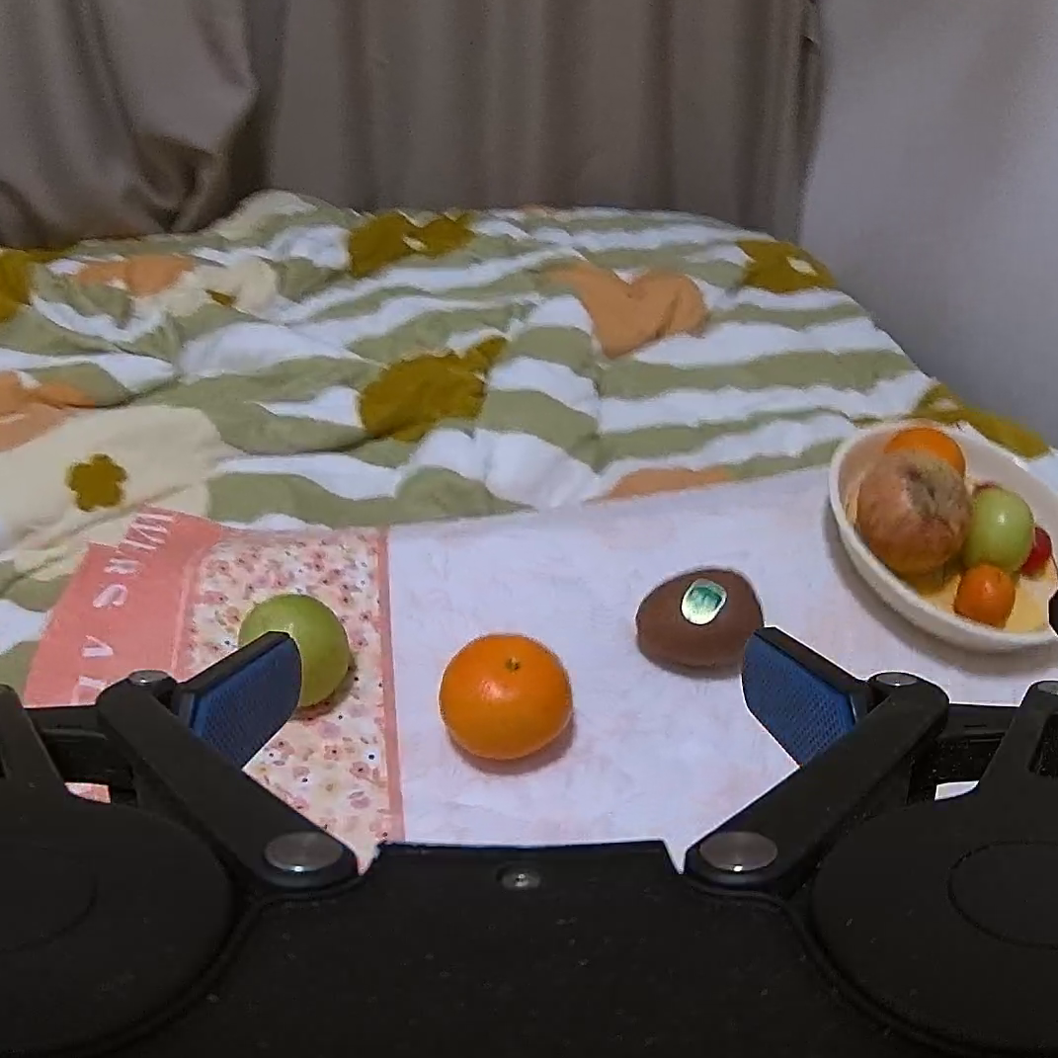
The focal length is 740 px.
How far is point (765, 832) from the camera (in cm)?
6.5
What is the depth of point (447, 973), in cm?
4.7
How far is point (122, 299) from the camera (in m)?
0.924
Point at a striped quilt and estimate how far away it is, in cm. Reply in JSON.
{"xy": [304, 361], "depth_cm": 86.6}
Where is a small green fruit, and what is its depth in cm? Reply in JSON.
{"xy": [332, 650], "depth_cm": 32.4}
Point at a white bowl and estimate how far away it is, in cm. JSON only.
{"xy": [985, 458], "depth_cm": 45.6}
